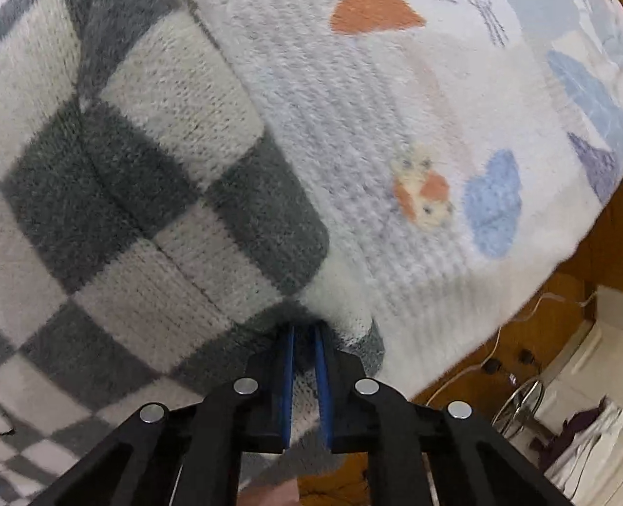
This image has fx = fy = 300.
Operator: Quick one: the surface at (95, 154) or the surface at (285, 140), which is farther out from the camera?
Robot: The surface at (285, 140).
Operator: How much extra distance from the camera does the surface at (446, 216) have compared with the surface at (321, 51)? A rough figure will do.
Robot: ~3 cm.
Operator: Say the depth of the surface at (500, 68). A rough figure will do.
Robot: ~17 cm.
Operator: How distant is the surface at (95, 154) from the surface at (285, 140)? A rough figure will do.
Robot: ~9 cm.
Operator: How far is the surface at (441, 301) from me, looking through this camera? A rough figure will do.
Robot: ~18 cm.
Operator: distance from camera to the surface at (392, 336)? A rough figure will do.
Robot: ~17 cm.
